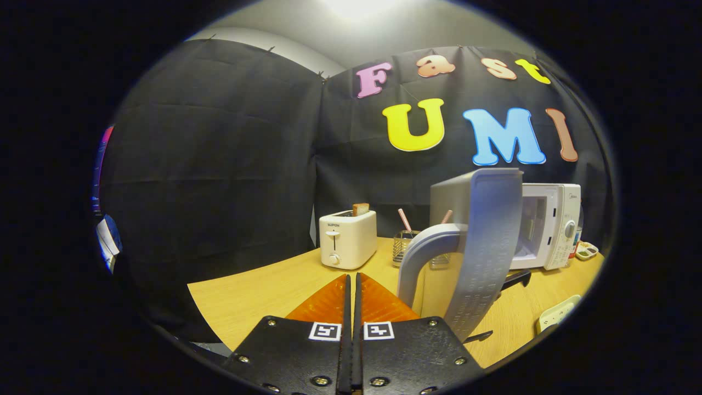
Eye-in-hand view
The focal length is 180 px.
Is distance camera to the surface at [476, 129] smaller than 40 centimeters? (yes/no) No.
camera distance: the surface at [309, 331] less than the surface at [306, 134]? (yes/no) Yes.
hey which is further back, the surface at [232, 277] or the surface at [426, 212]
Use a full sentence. Of the surface at [232, 277] and the surface at [426, 212], the one farther from the camera is the surface at [426, 212].
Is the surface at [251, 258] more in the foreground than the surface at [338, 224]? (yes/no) No.
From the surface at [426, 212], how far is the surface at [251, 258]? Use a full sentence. The surface at [251, 258] lies at a distance from the surface at [426, 212] of about 85.0 centimeters.
